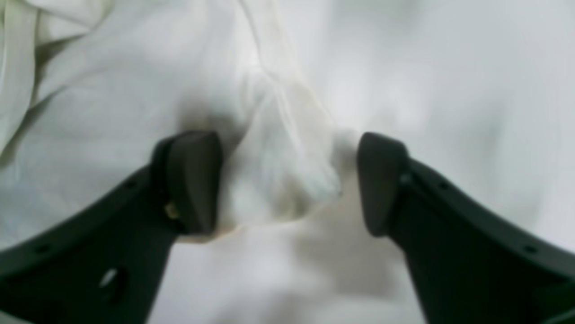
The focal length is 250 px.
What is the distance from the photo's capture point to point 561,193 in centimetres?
11.9

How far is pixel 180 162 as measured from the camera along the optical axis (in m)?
0.076

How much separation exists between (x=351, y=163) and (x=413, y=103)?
45 mm

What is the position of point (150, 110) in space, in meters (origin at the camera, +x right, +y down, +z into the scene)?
(-0.065, -0.025, 0.117)

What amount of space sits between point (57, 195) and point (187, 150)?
0.313ft

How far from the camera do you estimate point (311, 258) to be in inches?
5.27

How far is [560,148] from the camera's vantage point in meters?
0.120

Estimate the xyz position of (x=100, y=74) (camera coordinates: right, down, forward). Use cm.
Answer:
(-8.9, -4.2, 11.6)

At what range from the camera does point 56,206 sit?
0.399 ft

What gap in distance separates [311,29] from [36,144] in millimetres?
152

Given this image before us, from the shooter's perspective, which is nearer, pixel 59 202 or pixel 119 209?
pixel 119 209

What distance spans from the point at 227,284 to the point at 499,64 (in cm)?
18.7

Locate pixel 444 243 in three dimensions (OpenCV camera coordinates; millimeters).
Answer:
(41, 21, 64)

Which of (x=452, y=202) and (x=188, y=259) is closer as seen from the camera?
(x=452, y=202)

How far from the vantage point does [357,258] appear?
0.131 m

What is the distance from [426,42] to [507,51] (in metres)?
0.040

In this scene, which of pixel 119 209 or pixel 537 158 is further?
pixel 537 158

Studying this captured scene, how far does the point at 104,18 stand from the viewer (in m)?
0.117

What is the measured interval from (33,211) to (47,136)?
39 millimetres

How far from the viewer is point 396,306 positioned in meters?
0.128

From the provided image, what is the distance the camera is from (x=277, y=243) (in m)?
0.136
